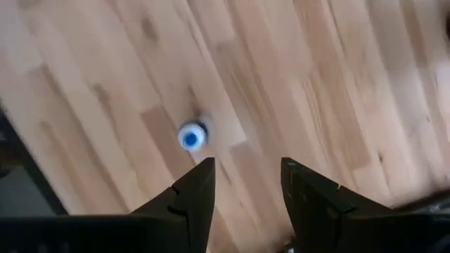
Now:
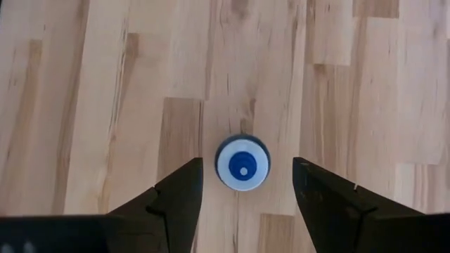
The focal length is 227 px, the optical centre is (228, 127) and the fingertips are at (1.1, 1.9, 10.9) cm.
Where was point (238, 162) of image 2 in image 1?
[188, 138]
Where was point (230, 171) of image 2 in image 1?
[187, 143]
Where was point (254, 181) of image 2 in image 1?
[197, 145]
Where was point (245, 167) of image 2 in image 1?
[192, 140]
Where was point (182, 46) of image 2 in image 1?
[130, 77]
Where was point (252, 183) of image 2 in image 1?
[198, 144]
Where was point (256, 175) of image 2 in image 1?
[198, 140]
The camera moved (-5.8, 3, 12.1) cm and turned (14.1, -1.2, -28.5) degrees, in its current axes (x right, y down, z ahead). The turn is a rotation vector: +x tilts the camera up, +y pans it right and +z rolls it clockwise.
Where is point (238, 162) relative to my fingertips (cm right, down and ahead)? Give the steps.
Match in image 1: (188, 138)
Lens distortion: small
Without the rotation = (188, 138) rotated by (-14.1, 1.2, 28.5) degrees = (177, 173)
Shift in x = 177 − 238 = -61 px
Pixels from centre = 177 − 228 = -51 px
Depth = (focal length × move right − pixels from centre × move ahead) ÷ shift = (227 × (-5.8) − (-51) × 12.1) ÷ (-61) = (-1316.6 − (-617.1)) ÷ (-61) = -699.5 ÷ (-61) = 11.5 cm
Right of the camera = (x − centre x) × depth ÷ focal length = (238 − 228) × 11.5 ÷ 227 = 0.5 cm
Down from the camera = (y − centre y) × depth ÷ focal length = (162 − 127) × 11.5 ÷ 227 = 1.8 cm
Offset = (right, down, depth) − fingertips = (0.5, 1.8, 11.5) − (1.1, 1.9, 10.9) = (-0.6, -0.1, 0.6) cm
Between the fingers? maybe
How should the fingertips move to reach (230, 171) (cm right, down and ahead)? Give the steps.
Match in image 1: (187, 143)
Lens distortion: small
Without the rotation = (187, 143) rotated by (-14.1, 1.2, 28.5) degrees = (174, 177)
Shift in x = 174 − 230 = -56 px
Pixels from centre = 174 − 228 = -54 px
Depth = (focal length × move right − pixels from centre × move ahead) ÷ shift = (227 × (-5.8) − (-54) × 12.1) ÷ (-56) = (-1316.6 − (-653.4)) ÷ (-56) = -663.2 ÷ (-56) = 11.8 cm
Right of the camera = (x − centre x) × depth ÷ focal length = (230 − 228) × 11.8 ÷ 227 = 0.1 cm
Down from the camera = (y − centre y) × depth ÷ focal length = (171 − 127) × 11.8 ÷ 227 = 2.3 cm
Offset = (right, down, depth) − fingertips = (0.1, 2.3, 11.8) − (1.1, 1.9, 10.9) = (-1.0, 0.4, 0.9) cm
Between the fingers? maybe
